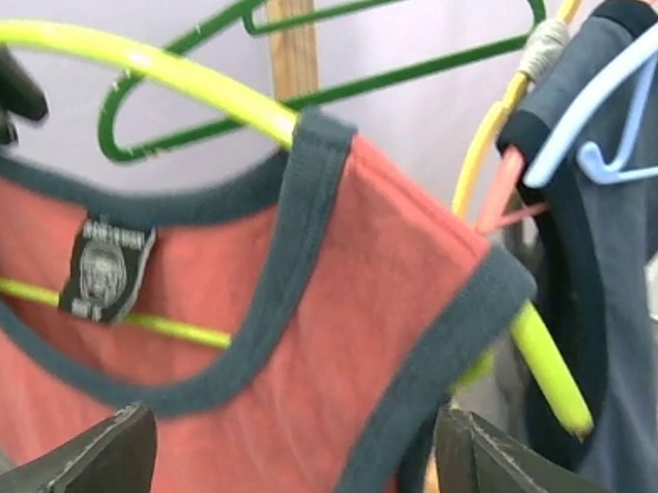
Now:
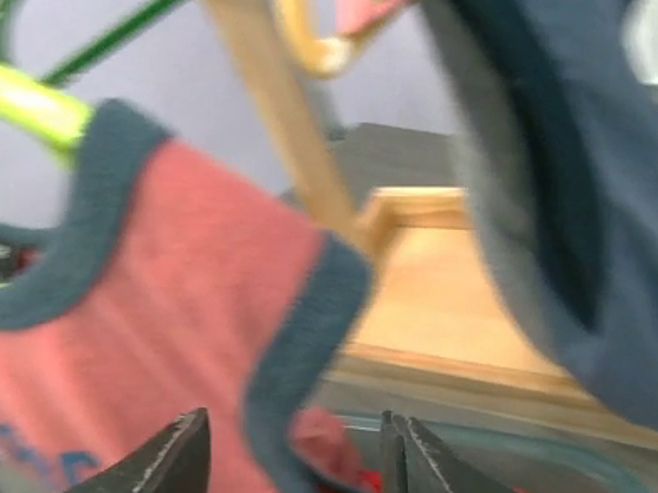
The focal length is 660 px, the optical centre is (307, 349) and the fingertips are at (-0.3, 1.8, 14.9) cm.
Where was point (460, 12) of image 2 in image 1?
[542, 235]
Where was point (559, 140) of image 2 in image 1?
[588, 342]
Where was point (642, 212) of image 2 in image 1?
[627, 404]
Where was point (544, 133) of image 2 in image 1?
[578, 334]
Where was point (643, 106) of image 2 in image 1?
[646, 332]
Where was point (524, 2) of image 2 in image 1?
[597, 245]
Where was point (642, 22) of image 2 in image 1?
[652, 273]
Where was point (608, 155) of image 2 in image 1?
[618, 361]
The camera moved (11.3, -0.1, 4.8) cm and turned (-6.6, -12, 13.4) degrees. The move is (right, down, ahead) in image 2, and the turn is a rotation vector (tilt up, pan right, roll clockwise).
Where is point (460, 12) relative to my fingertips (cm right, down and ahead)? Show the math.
In image 1: (542, 235)
Lens distortion: small
Corrected for the turn = (542, 235) rotated by (6.6, 12, -13.4) degrees = (675, 62)
Disparity in x = 675 - 460 = 215 px
Pixels from centre = 675 - 307 = 368 px
Depth = (focal length · move right - pixels from centre · move ahead) / disparity = (660 · 11.3 - 368 · 4.8) / 215 = (7458 - 1766.4) / 215 = 5691.6 / 215 = 26.5 cm
Right of the camera ≈ 6.2 cm
Down from the camera ≈ -13.7 cm
From the fingertips = (right, down, depth) - fingertips = (6.2, -13.7, 26.5) - (-0.3, 1.8, 14.9) = (6.5, -15.5, 11.6) cm
Between the fingers? no
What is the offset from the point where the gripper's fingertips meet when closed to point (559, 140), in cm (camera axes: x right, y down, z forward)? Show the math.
In image 1: (588, 342)
Lens distortion: small
Corrected for the turn = (588, 342) rotated by (6.6, 12, -13.4) degrees = (754, 168)
Disparity in x = 754 - 559 = 195 px
Pixels from centre = 754 - 307 = 447 px
Depth = (focal length · move right - pixels from centre · move ahead) / disparity = (660 · 11.3 - 447 · 4.8) / 195 = (7458 - 2145.6) / 195 = 5312.4 / 195 = 27.2 cm
Right of the camera = (x - centre x) · depth / focal length = (559 - 307) · 27.2 / 660 = 10.4 cm
Down from the camera = (y - centre y) · depth / focal length = (140 - 349) · 27.2 / 660 = -8.6 cm
From the fingertips = (right, down, depth) - fingertips = (10.4, -8.6, 27.2) - (-0.3, 1.8, 14.9) = (10.7, -10.4, 12.3) cm
Between the fingers? no
